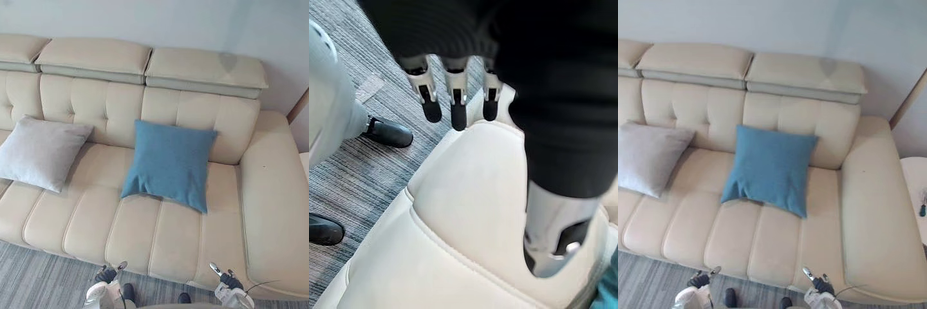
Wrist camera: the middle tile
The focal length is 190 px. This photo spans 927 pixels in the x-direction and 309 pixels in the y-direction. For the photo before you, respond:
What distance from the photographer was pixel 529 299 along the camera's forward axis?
0.912ft

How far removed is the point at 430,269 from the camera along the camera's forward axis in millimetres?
254

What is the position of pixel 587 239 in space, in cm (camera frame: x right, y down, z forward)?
(22.0, 15.1, 32.5)

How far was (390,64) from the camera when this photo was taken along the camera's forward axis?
59.2 cm

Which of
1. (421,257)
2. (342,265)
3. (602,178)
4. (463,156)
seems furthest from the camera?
(342,265)

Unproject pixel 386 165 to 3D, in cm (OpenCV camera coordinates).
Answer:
(-22.2, 3.3, 59.2)

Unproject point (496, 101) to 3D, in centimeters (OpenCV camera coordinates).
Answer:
(2.9, -4.6, 16.8)

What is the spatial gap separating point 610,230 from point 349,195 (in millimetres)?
634

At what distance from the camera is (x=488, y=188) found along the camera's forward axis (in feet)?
0.906

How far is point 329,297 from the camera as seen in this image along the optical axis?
408 mm

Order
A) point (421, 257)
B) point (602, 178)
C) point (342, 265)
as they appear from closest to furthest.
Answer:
1. point (602, 178)
2. point (421, 257)
3. point (342, 265)

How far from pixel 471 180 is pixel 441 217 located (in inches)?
2.65

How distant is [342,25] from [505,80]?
2.205 ft

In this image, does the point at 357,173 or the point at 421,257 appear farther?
the point at 357,173

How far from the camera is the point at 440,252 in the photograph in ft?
0.851

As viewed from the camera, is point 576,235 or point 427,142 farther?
point 427,142

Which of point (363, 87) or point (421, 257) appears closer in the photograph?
point (421, 257)

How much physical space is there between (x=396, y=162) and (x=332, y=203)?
0.192 metres

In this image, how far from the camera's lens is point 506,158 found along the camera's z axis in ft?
0.939

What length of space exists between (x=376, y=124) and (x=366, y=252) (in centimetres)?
31.5

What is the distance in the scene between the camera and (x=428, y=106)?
0.565 ft

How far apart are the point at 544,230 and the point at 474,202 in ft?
0.702

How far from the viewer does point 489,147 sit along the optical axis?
299 mm
